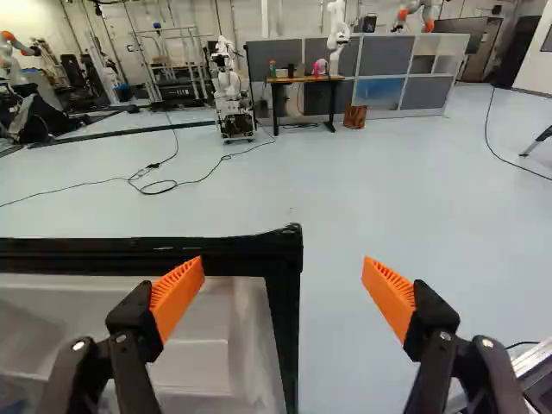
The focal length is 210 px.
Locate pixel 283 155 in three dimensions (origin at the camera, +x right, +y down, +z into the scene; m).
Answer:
(-0.016, -0.719, 2.456)

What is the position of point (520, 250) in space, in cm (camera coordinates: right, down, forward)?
(144.3, 21.2, 121.8)

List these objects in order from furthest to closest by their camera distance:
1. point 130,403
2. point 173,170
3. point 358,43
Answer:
1. point 358,43
2. point 173,170
3. point 130,403

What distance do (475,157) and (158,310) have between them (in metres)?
3.19

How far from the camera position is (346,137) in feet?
9.56

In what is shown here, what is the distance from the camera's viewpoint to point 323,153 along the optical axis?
246.3cm

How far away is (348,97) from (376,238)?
296.9 centimetres

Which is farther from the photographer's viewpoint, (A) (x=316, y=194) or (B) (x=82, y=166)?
(B) (x=82, y=166)

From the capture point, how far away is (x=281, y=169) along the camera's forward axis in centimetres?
215.9

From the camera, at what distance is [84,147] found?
2.95m

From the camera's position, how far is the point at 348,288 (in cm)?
104.0

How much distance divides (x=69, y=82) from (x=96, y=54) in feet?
4.08

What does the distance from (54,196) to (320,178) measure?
2538 millimetres

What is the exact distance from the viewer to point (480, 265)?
1139mm

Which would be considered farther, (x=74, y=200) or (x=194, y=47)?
(x=194, y=47)

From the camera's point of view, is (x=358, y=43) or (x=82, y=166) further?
(x=358, y=43)

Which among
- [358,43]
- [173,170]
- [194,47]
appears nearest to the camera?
[173,170]

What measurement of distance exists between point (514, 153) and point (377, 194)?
2.10 metres

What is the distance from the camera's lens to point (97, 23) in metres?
5.51

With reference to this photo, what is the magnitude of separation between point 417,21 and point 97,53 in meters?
8.12

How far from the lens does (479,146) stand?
8.318 feet

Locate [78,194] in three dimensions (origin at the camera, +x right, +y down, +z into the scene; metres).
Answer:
(-1.952, -0.203, 1.901)

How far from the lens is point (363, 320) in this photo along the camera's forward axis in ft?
3.00
